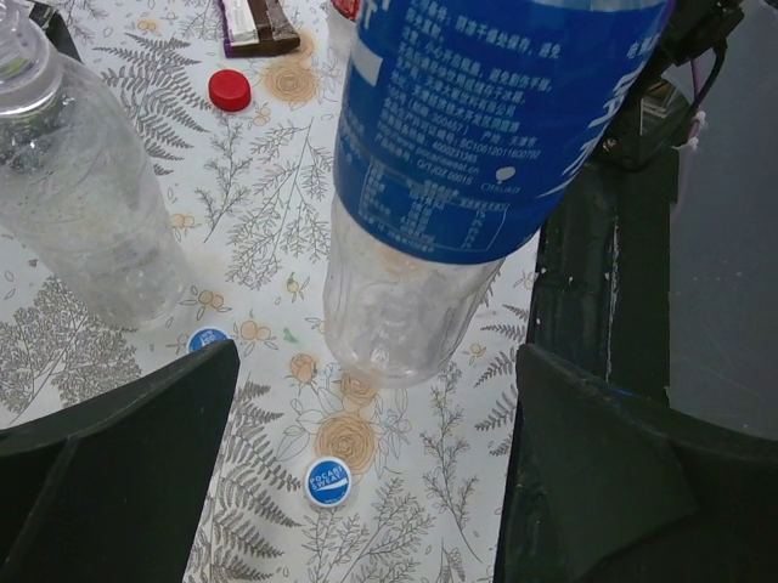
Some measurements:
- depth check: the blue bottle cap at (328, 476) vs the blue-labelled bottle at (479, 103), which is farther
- the blue bottle cap
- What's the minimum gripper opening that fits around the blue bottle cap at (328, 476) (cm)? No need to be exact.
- 3 centimetres
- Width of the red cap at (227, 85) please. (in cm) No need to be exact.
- 3 centimetres
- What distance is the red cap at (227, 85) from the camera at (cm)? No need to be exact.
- 37 centimetres
